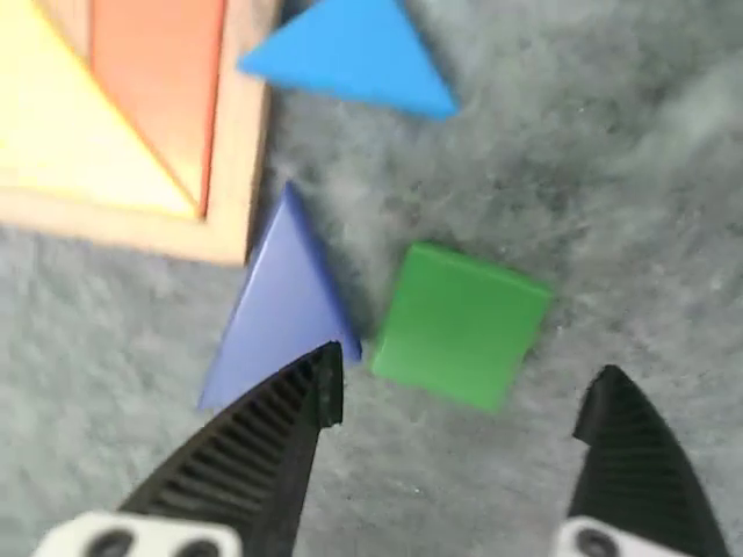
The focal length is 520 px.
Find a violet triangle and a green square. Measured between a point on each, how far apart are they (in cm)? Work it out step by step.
Violet triangle: at (280, 306), depth ≈ 13.0 cm
Green square: at (459, 326), depth ≈ 13.0 cm
Gap in the image plane ≈ 4.5 cm
Depth gap = 13.0 - 13.0 = 0.0 cm
Total distance = √(gap in the image plane² + depth gap²) = √(4.5² + 0.0²) = 4.5 cm
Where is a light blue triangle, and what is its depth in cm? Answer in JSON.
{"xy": [350, 52], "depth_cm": 11.1}
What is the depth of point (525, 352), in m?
0.132
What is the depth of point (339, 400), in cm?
12.1
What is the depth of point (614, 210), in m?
0.129
